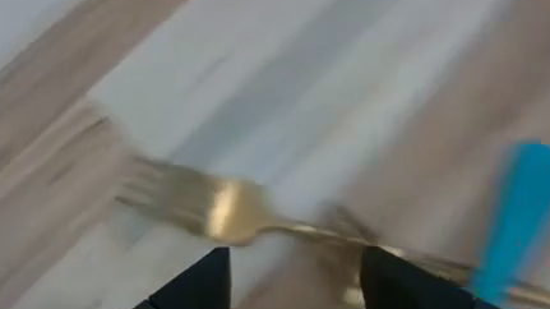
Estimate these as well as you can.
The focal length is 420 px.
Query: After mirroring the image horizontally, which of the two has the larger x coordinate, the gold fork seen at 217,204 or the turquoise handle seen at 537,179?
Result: The gold fork.
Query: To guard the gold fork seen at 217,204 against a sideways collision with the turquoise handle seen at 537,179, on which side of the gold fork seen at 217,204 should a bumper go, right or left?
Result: Right.
